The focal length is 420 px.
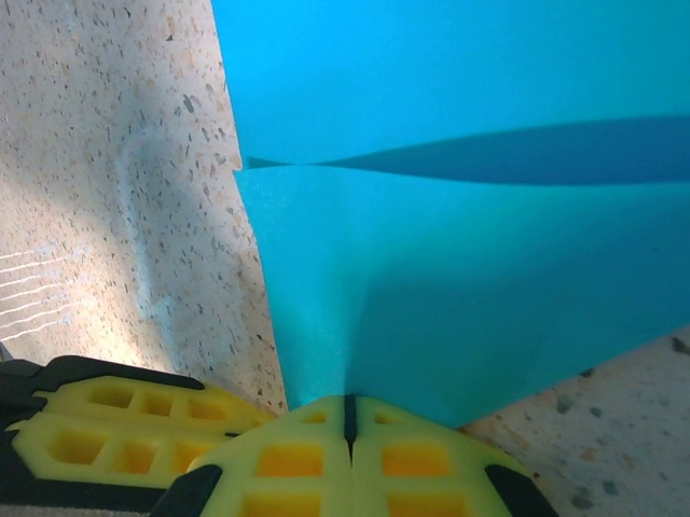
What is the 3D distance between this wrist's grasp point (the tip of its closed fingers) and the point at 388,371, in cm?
1.9

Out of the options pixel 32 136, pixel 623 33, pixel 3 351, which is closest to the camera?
pixel 623 33

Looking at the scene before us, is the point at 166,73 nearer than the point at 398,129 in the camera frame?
No

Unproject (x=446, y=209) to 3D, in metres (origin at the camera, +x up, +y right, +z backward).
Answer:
(0.008, 0.015, -0.064)

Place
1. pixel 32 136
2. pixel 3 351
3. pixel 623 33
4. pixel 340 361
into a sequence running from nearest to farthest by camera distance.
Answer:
pixel 623 33
pixel 340 361
pixel 32 136
pixel 3 351

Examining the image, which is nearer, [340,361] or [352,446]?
[352,446]

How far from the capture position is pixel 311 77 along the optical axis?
0.076m

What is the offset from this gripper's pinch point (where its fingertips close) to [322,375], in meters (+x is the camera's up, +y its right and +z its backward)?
(0.009, -0.007, -0.004)

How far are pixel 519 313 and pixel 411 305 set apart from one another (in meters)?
0.019

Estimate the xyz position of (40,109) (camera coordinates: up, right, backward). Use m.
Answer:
(0.066, -0.132, -0.180)

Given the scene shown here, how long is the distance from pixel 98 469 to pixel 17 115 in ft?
0.664

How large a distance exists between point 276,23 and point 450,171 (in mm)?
45

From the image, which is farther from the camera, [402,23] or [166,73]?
[166,73]

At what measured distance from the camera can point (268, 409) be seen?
0.121m

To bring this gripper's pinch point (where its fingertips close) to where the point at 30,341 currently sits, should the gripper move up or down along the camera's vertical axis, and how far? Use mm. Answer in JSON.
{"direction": "down", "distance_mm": 36}

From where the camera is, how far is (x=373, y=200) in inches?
2.87

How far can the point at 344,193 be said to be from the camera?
0.077m

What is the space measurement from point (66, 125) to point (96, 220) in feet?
0.126

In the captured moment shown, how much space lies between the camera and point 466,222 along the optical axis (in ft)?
0.206

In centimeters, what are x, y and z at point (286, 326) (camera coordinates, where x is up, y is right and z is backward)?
(-1.5, -1.4, -10.1)

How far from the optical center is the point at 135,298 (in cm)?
16.7

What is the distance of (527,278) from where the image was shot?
0.192ft

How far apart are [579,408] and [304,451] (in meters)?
0.043

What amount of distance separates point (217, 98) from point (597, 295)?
86 millimetres

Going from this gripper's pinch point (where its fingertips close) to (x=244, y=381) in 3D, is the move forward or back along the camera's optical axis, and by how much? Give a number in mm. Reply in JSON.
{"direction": "forward", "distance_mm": 33}

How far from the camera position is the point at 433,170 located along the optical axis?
0.064 meters

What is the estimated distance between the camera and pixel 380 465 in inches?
2.47
